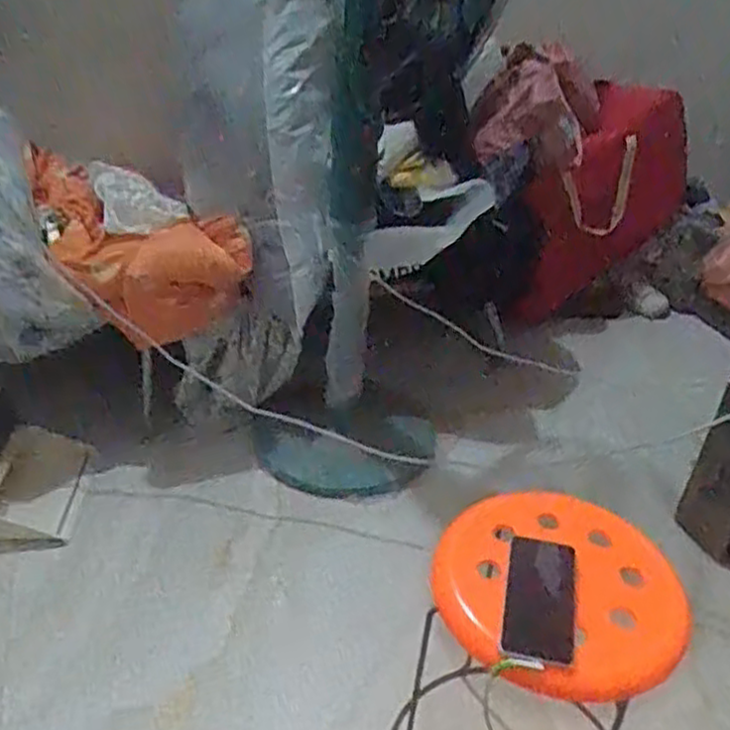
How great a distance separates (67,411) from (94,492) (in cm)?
18.0

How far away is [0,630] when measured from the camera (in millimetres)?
1294

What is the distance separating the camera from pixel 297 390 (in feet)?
5.899

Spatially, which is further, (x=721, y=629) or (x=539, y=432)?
(x=539, y=432)

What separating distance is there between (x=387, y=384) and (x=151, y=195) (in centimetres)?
68.0

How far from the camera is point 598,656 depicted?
2.497 ft

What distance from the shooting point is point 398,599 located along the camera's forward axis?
1.345 metres

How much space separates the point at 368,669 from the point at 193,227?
870 millimetres

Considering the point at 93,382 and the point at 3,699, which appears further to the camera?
the point at 93,382

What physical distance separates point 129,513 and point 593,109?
1.601 meters

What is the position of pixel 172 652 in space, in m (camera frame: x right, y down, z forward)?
(-0.333, 0.495, 1.289)

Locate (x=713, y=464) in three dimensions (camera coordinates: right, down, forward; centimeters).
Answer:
(65.7, 18.8, 141.0)

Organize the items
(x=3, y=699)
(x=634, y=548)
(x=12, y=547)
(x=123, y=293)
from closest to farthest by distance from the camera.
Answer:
(x=634, y=548)
(x=3, y=699)
(x=12, y=547)
(x=123, y=293)

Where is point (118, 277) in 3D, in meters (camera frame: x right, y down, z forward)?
(-0.488, -0.174, 1.480)

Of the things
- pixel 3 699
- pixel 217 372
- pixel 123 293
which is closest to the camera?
pixel 3 699

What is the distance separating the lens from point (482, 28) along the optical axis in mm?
1438

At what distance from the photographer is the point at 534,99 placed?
183.4 cm

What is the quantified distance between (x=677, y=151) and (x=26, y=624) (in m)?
2.073

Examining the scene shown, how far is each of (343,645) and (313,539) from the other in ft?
0.802

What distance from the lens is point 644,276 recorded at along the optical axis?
2.302 metres

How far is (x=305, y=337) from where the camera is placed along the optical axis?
168.8cm

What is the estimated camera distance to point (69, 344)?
1.487 meters

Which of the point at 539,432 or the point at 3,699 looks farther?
the point at 539,432
